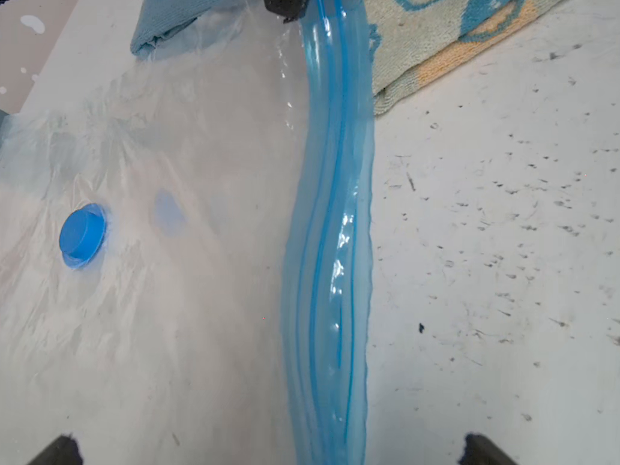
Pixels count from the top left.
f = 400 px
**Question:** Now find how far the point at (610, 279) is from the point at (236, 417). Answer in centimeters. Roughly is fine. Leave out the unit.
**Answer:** 18

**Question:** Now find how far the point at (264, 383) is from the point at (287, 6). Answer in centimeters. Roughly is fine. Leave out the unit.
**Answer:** 17

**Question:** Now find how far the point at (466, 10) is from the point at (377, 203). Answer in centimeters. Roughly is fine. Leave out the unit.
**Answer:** 10

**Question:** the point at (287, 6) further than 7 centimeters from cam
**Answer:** yes

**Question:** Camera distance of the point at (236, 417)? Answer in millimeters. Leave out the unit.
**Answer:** 219

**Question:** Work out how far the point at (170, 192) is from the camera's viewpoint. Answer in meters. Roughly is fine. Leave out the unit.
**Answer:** 0.30

